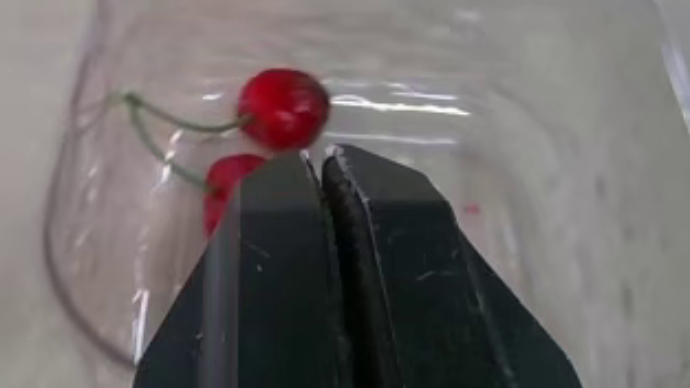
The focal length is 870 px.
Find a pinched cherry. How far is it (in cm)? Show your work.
Location: (285, 106)
Edges: (239, 109), (329, 109)
Apparent span = 329 − 239 = 90 px
True span ≈ 2.8 cm
Distance from the camera = focal length × true span ÷ apparent span = 870 × 2.8 ÷ 90 = 27.1 cm
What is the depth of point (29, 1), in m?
0.32
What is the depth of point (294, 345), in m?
0.06
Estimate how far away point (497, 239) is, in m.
0.26
